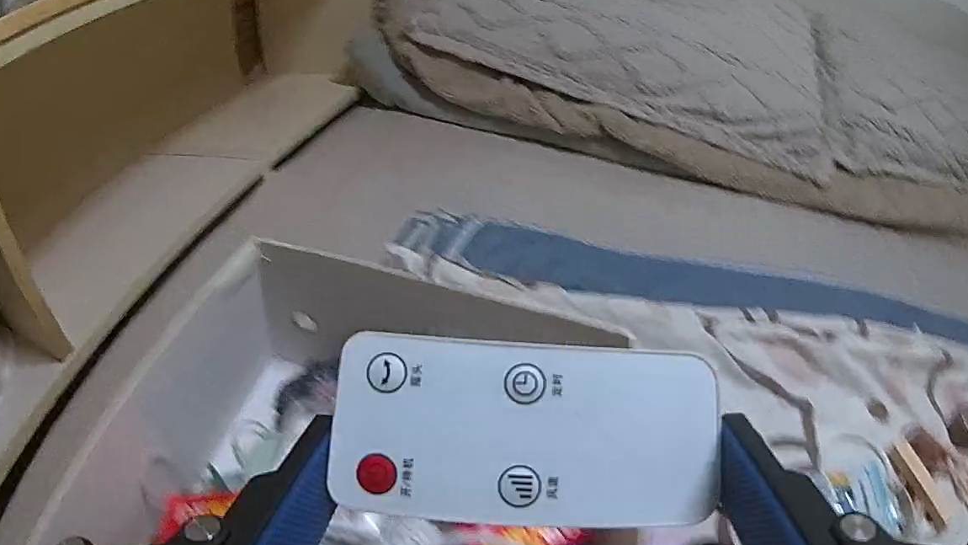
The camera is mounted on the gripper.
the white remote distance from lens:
0.104 meters
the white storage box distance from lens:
0.349 meters
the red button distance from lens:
0.099 meters
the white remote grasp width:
0.039 meters
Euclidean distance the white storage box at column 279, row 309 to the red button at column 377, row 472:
0.291 meters
